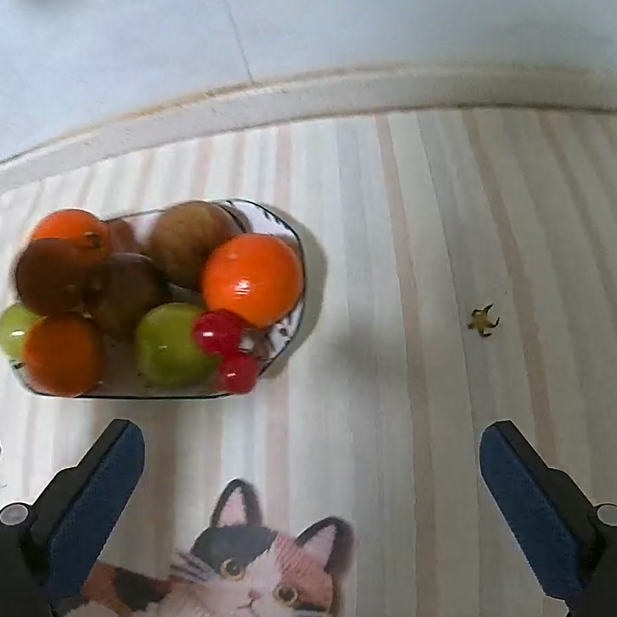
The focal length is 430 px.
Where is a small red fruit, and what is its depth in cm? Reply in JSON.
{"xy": [219, 332], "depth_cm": 24.5}
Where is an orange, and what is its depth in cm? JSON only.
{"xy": [253, 276], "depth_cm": 25.7}
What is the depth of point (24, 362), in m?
0.254
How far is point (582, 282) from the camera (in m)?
0.284
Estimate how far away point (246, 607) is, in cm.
22.9
